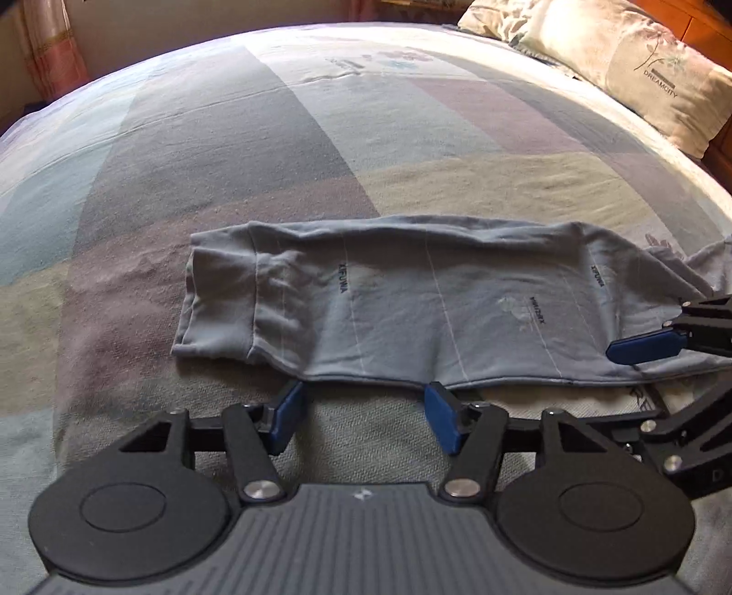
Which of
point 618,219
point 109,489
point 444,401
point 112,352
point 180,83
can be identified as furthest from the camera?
point 180,83

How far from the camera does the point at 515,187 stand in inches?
10.74

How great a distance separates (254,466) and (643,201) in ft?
1.551

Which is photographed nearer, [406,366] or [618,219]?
[406,366]

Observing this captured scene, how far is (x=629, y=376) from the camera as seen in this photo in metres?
0.165

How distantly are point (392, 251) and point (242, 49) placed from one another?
73.8 cm

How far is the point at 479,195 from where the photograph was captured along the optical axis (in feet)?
0.845

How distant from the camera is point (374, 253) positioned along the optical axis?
0.204 meters

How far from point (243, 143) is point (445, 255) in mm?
222

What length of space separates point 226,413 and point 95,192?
1.008ft

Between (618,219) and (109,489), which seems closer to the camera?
(109,489)

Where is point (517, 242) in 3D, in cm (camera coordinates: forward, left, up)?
(21.6, -10.6, 4.6)

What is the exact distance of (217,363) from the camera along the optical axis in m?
0.164

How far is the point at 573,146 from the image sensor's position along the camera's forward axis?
0.353 meters

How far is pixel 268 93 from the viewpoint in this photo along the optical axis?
36.8 centimetres

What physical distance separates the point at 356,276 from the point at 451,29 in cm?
136.1

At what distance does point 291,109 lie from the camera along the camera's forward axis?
0.335 metres

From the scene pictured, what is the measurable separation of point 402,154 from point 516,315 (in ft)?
0.588

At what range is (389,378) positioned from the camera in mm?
165

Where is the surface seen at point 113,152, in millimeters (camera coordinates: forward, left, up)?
(292, 296, 185)

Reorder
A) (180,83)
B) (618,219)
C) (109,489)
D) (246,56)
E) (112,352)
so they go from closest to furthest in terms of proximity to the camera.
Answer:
(109,489), (112,352), (618,219), (180,83), (246,56)

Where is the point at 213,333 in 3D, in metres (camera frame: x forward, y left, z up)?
(0.166, 0.078, -0.013)

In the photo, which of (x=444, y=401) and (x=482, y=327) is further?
(x=482, y=327)
